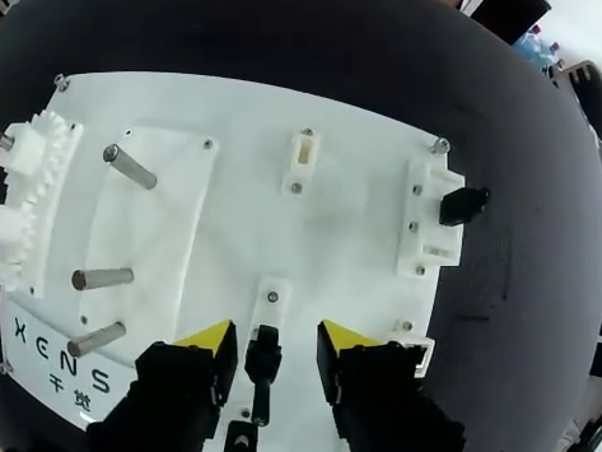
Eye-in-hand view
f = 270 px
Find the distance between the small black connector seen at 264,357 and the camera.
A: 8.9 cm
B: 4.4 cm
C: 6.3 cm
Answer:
A
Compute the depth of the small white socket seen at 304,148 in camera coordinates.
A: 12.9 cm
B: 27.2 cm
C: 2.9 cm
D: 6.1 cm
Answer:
A
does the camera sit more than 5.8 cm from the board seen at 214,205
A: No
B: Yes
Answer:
B
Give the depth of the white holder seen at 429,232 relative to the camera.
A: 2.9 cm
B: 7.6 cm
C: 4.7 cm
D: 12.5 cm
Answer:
D
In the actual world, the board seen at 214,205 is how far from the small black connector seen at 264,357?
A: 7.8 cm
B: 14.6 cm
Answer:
A
